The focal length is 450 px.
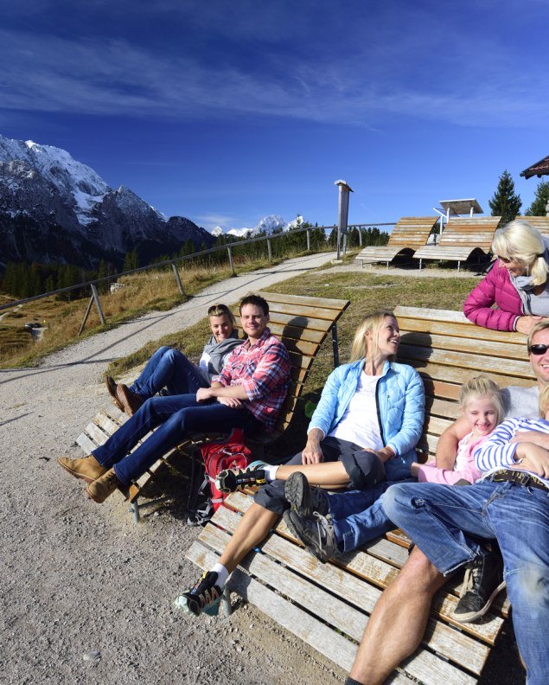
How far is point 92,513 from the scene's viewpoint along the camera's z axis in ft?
12.1

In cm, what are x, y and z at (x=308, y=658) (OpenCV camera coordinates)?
(18, 164, 232)

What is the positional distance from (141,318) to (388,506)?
945 cm

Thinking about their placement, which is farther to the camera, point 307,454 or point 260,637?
point 307,454

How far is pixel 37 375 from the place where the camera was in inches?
310

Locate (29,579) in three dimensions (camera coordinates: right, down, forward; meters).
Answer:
(-1.64, 1.59, 2.99)

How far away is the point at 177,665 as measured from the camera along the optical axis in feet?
7.59

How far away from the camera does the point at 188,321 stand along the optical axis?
9680 mm

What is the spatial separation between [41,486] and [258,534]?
264 cm

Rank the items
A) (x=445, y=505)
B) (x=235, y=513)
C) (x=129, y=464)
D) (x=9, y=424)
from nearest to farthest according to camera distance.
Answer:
(x=445, y=505), (x=235, y=513), (x=129, y=464), (x=9, y=424)

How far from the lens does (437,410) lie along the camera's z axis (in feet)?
10.6

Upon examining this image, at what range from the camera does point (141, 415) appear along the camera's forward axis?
11.7ft

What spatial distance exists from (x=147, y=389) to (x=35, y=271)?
76.2m

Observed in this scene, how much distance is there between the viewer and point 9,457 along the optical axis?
15.4 feet

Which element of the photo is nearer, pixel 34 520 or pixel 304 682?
pixel 304 682

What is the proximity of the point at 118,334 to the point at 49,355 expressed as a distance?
1.42 m

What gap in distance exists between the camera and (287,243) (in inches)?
1225

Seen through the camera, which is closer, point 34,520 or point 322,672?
point 322,672

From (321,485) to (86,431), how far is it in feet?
8.42

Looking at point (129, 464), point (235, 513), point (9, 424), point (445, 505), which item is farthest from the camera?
point (9, 424)

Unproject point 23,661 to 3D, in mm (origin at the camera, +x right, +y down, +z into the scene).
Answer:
(-1341, 1704, 2393)

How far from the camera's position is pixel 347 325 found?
708 centimetres

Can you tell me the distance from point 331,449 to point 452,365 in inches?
46.2
